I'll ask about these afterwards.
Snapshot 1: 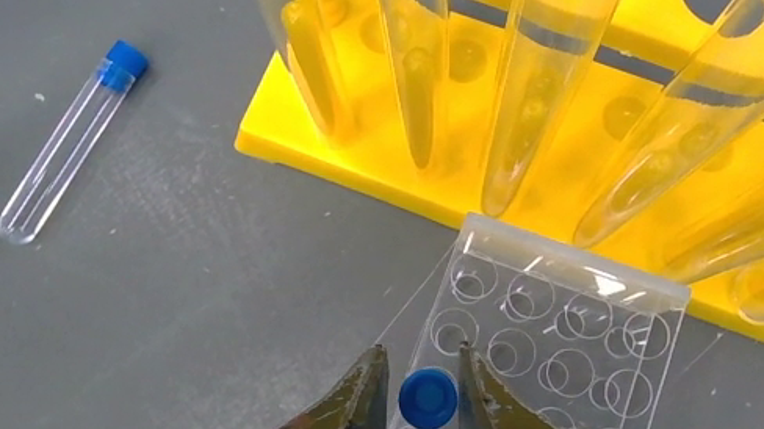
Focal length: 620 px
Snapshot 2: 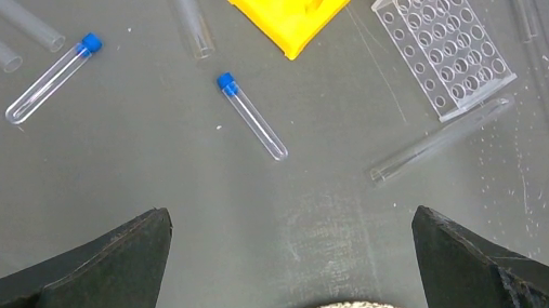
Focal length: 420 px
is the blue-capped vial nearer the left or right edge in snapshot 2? Left
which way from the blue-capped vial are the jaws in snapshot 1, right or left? Right
